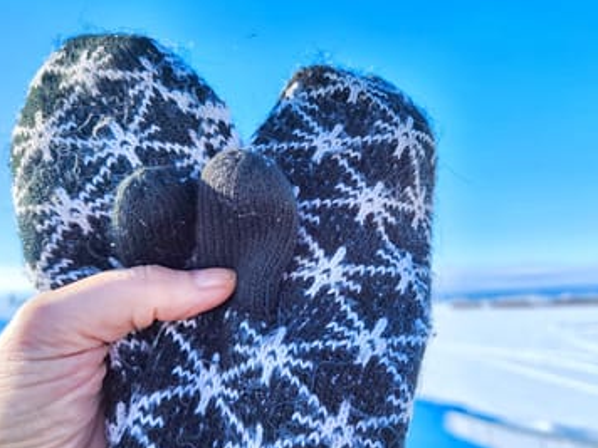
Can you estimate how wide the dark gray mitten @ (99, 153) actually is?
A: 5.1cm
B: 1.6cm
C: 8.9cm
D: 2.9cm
C
